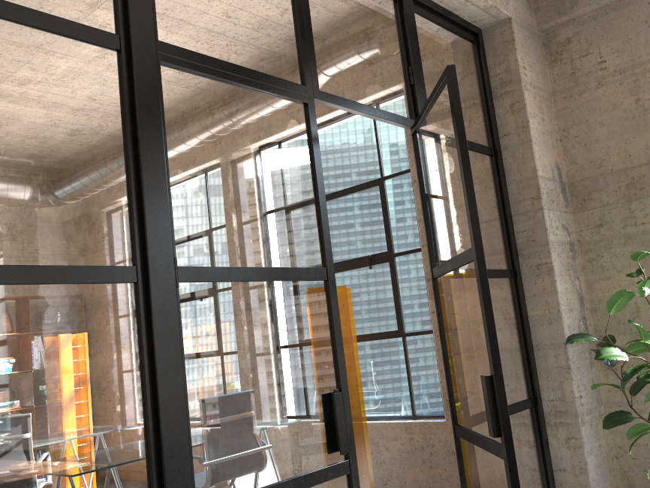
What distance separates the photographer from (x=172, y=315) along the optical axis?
208cm

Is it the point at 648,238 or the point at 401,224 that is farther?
the point at 401,224

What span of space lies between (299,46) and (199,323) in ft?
4.34

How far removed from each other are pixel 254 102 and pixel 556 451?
8.76 ft

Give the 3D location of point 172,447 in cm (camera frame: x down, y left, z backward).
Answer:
(60, 45, -200)

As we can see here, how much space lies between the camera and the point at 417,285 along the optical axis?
200 inches

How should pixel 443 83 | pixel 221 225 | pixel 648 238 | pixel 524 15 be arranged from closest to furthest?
1. pixel 221 225
2. pixel 443 83
3. pixel 648 238
4. pixel 524 15

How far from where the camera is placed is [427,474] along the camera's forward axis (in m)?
4.89

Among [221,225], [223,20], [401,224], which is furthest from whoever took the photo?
[401,224]

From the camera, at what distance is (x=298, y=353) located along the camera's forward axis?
2510mm

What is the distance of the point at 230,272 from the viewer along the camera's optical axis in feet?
7.61

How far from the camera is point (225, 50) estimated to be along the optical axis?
99.1 inches

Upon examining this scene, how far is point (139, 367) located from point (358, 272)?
11.7 feet

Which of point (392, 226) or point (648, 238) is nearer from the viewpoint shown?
point (648, 238)

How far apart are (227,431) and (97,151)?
984 mm

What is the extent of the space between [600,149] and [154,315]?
3171mm

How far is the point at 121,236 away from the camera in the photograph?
2.04m

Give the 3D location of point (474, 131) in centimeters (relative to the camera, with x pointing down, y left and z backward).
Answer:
(-67, -89, -395)

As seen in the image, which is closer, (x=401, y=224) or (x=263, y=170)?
(x=263, y=170)

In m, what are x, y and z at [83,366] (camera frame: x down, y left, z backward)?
(0.34, 0.67, -1.87)

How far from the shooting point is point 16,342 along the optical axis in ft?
5.74

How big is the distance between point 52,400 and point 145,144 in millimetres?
822

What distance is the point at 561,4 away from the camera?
14.0ft
